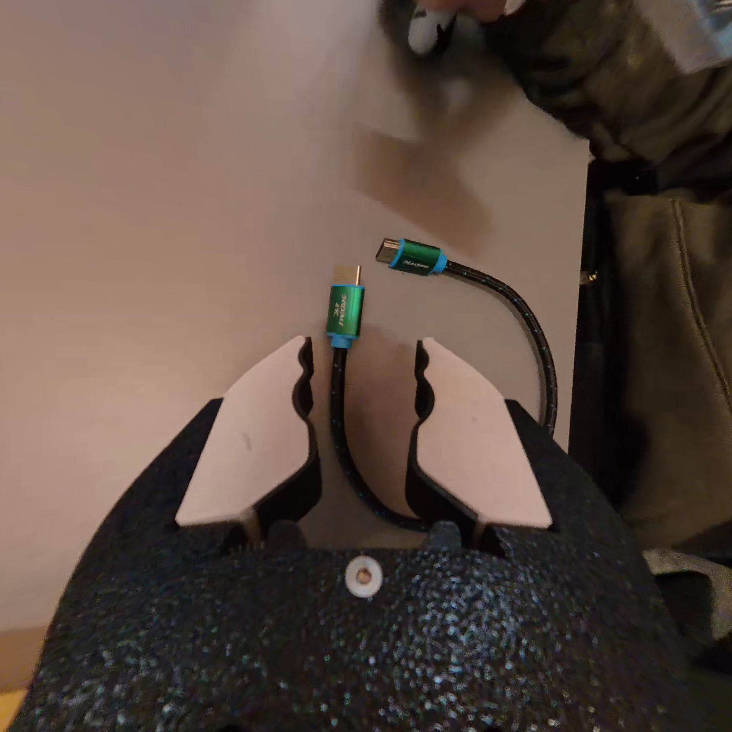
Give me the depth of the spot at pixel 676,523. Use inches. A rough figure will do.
9 inches.

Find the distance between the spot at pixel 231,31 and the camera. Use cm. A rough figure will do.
16 centimeters.

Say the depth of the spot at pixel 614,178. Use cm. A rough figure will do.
32 centimeters.

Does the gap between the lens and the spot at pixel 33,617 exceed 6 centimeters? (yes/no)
Yes.

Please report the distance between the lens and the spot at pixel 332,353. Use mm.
173 millimeters.

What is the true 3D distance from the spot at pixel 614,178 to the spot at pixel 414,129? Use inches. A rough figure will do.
10 inches.

